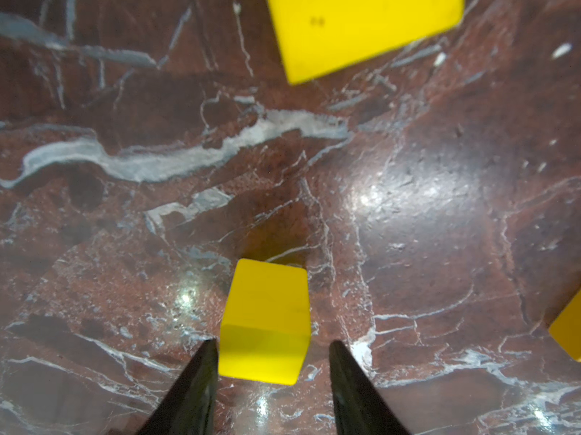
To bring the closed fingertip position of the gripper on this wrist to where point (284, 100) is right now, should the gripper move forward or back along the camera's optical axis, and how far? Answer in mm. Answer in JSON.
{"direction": "back", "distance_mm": 21}

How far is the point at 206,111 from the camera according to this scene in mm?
75

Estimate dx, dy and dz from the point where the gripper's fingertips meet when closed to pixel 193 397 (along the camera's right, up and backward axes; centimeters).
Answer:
(-2.1, 0.3, 2.6)

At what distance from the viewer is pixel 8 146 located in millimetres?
79

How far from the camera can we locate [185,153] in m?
0.08

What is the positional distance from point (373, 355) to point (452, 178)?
0.10 metres

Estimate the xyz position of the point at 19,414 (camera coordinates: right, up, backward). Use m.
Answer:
(-0.215, -0.146, -0.181)

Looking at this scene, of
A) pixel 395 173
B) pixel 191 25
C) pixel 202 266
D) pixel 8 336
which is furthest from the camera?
pixel 8 336

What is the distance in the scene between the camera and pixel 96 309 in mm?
120

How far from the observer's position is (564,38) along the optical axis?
0.222 ft

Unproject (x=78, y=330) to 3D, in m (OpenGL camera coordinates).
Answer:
(-0.117, -0.058, -0.128)

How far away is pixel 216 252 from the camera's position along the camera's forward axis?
10.1 centimetres

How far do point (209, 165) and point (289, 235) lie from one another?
3.9 centimetres

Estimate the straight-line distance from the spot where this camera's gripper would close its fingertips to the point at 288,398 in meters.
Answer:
0.09

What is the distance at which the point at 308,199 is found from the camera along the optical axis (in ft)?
0.29

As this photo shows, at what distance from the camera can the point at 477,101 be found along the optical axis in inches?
2.94

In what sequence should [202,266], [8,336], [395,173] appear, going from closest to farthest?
1. [395,173]
2. [202,266]
3. [8,336]

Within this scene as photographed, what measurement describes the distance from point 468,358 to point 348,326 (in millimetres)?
70

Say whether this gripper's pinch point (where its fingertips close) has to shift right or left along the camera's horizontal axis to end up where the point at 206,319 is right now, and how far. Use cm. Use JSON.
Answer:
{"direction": "left", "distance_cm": 3.7}

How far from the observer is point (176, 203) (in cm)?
9.0

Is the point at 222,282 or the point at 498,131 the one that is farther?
the point at 222,282

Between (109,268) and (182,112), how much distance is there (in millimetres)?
78

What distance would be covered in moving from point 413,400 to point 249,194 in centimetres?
16.3

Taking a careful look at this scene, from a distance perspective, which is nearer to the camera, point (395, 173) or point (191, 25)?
point (191, 25)

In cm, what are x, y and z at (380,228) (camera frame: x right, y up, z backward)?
(3.4, -0.4, -9.6)

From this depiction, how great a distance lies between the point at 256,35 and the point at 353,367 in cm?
9.6
